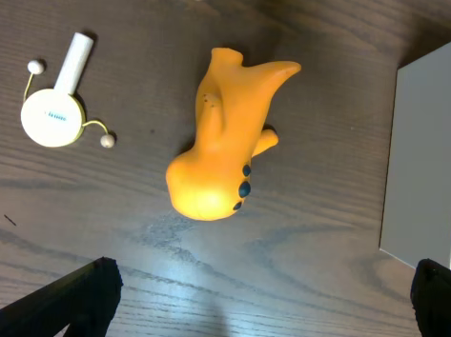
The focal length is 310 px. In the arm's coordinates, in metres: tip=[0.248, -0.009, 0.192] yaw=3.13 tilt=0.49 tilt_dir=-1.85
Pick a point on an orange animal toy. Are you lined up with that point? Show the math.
Orange animal toy: at (209, 170)
Where the gripper would land: (233, 211)
Gap right in the image ≈ -0.019 m
Gap up in the image ≈ 0.032 m
Image right, in the arm's axes = (cos(yaw), sin(yaw)) = (cos(3.13), sin(3.13)) = (-1.000, 0.012)
Image up, in the arm's axes = (-sin(yaw), cos(yaw)) = (-0.012, -1.000)
Move = gap right * image right + gap up * image up = -0.019 * (-1.000, 0.012) + 0.032 * (-0.012, -1.000) = (0.019, -0.032) m
Goal = tip + move = (0.248, -0.009) + (0.019, -0.032) = (0.267, -0.041) m
Length of the move = sqrt(0.019^2 + (-0.032)^2) = 0.037 m
Lined up (within 0.02 m)? 0.037 >= 0.02, so no
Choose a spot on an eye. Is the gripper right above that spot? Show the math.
Eye: at (245, 186)
Where the gripper would land: (233, 211)
Gap right in the image ≈ 0.009 m
Gap up in the image ≈ 0.020 m
Image right, in the arm's axes = (cos(yaw), sin(yaw)) = (cos(3.13), sin(3.13)) = (-1.000, 0.012)
Image up, in the arm's axes = (-sin(yaw), cos(yaw)) = (-0.012, -1.000)
Move = gap right * image right + gap up * image up = 0.009 * (-1.000, 0.012) + 0.020 * (-0.012, -1.000) = (-0.009, -0.020) m
Goal = tip + move = (0.248, -0.009) + (-0.009, -0.020) = (0.239, -0.029) m
Length of the move = sqrt((-0.009)^2 + (-0.020)^2) = 0.022 m
Lined up (within 0.02 m)? 0.022 >= 0.02, so no
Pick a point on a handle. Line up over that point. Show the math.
Handle: at (71, 69)
Where the gripper would land: (233, 211)
Gap right in the image ≈ -0.139 m
Gap up in the image ≈ 0.117 m
Image right, in the arm's axes = (cos(yaw), sin(yaw)) = (cos(3.13), sin(3.13)) = (-1.000, 0.012)
Image up, in the arm's axes = (-sin(yaw), cos(yaw)) = (-0.012, -1.000)
Move = gap right * image right + gap up * image up = -0.139 * (-1.000, 0.012) + 0.117 * (-0.012, -1.000) = (0.138, -0.119) m
Goal = tip + move = (0.248, -0.009) + (0.138, -0.119) = (0.386, -0.128) m
Length of the move = sqrt(0.138^2 + (-0.119)^2) = 0.182 m
Lined up to begin with (within 0.02 m)? 0.182 >= 0.02, so no
